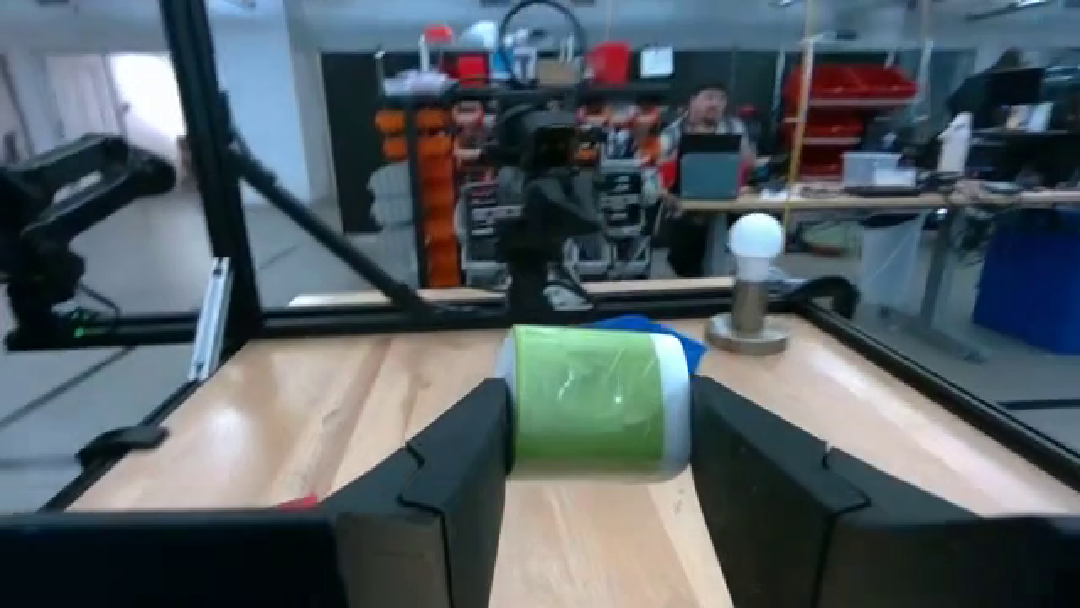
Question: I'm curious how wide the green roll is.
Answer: About 3 cm.

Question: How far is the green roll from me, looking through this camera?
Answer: About 10 cm.

